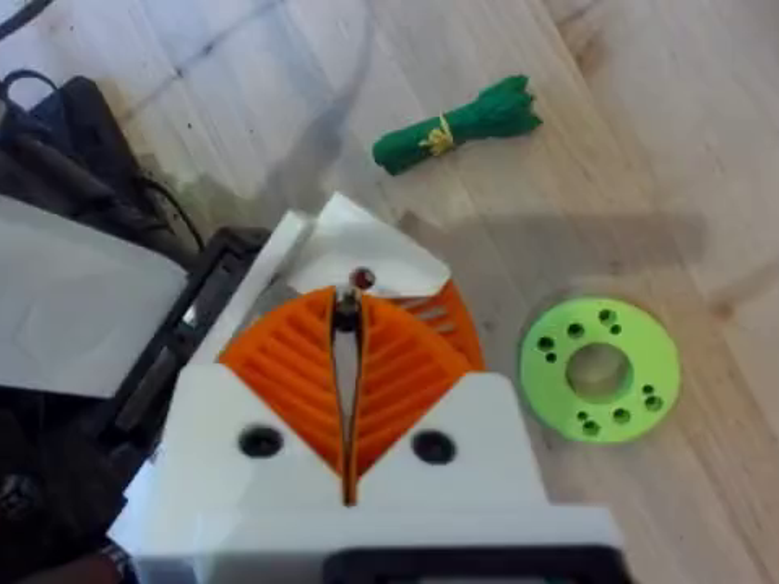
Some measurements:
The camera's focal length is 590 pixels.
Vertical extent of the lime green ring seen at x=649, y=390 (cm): 2.0
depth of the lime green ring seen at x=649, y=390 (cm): 35.9
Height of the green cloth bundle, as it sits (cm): 2.7
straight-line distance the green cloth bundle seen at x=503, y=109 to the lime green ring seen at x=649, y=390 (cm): 19.1
